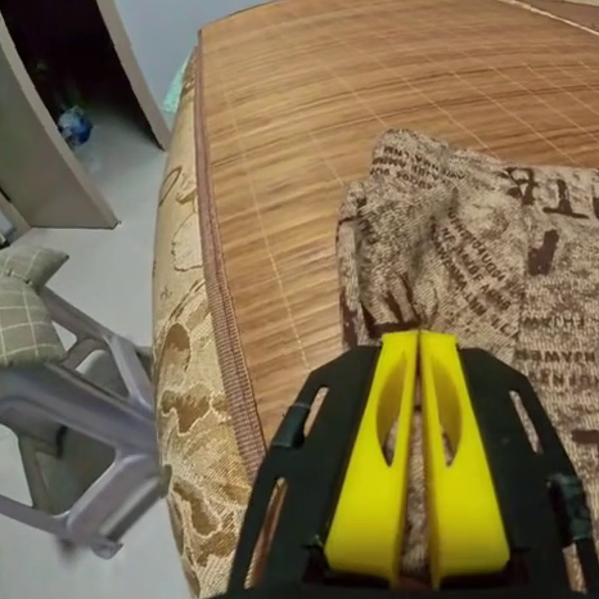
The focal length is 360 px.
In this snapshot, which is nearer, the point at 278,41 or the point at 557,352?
the point at 557,352

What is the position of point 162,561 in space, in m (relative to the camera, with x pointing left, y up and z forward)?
(0.386, -0.609, 0.744)

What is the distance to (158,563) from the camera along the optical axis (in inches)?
29.28

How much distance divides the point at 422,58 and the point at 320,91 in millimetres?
184

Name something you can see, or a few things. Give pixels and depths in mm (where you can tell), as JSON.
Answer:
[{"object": "doorway", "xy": [48, 14]}, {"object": "grey plastic stool", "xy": [35, 436]}, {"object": "bamboo mat", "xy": [369, 63], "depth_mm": 506}]

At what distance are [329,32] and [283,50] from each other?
0.119 metres

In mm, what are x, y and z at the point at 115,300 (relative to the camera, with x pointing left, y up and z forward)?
(713, 14, 1354)

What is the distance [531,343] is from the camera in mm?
159

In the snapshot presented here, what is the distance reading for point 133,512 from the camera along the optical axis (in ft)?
2.750

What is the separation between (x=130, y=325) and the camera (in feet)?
4.064

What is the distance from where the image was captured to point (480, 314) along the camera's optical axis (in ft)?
0.589

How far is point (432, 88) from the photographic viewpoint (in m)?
0.417

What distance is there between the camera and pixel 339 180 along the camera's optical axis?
0.325 meters

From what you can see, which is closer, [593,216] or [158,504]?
[593,216]

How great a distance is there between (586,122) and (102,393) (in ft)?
2.995

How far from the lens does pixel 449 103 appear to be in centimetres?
38.4

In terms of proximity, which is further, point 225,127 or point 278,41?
point 278,41

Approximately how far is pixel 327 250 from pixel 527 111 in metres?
0.319
